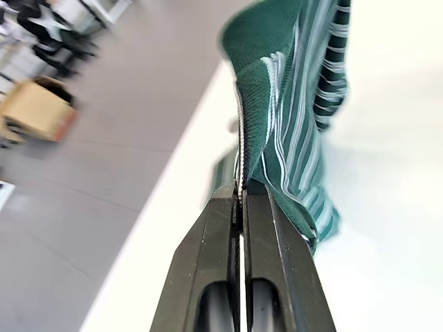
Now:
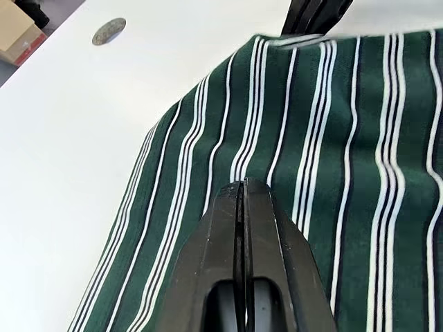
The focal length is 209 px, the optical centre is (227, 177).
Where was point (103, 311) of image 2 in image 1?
hidden
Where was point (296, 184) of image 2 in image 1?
moved
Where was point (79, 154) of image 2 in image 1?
hidden
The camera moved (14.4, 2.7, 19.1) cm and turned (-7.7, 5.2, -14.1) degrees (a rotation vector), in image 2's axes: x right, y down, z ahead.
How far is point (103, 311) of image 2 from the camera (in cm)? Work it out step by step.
Match in image 1: hidden, so can't triangulate
Depth by eye ≈ 13.1 cm
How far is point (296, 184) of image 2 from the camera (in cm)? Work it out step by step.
Match in image 1: it moved, so can't triangulate
Depth by eye ≈ 10.9 cm
